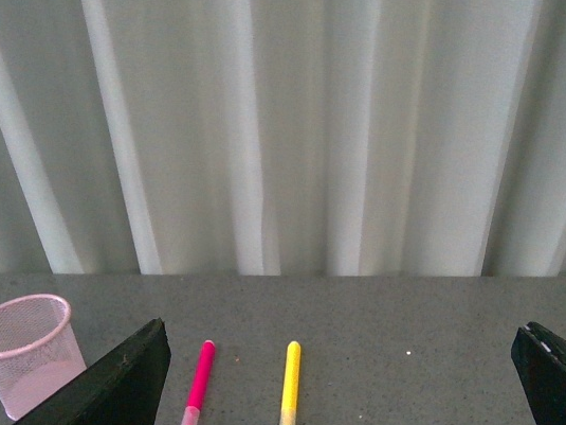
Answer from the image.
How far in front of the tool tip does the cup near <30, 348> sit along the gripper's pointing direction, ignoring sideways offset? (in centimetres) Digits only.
19.2
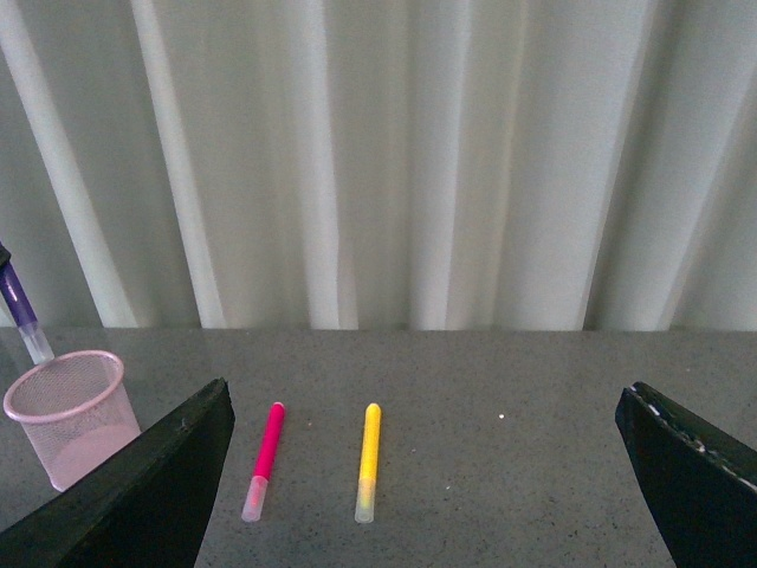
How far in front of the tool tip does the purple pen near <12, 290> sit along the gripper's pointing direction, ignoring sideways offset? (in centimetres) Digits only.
25.4
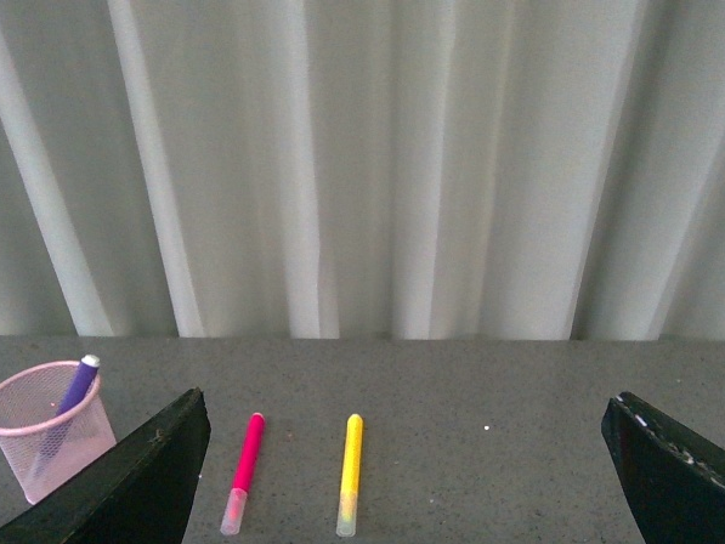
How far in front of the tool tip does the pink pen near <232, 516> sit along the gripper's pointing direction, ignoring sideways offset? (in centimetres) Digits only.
18.2
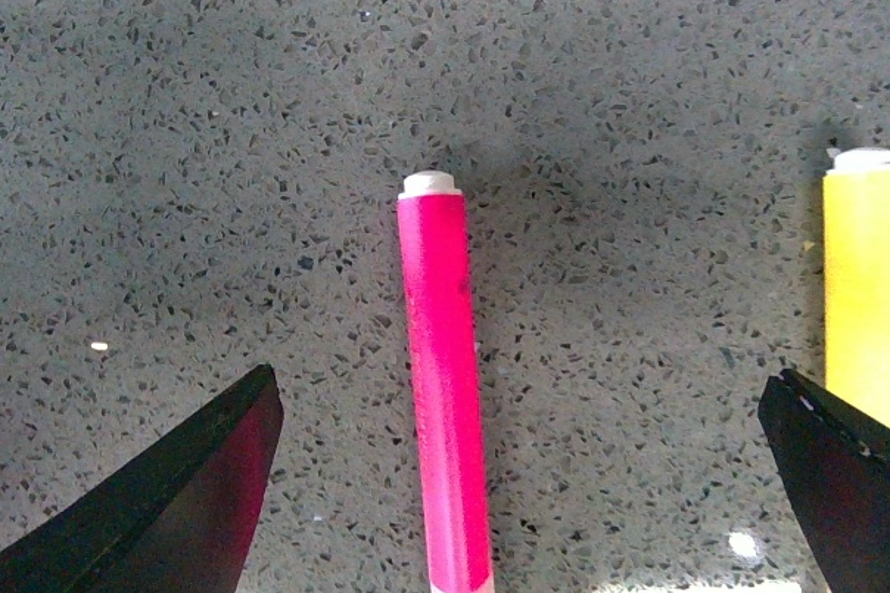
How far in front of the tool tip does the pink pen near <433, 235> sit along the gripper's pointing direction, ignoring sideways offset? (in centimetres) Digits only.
4.0
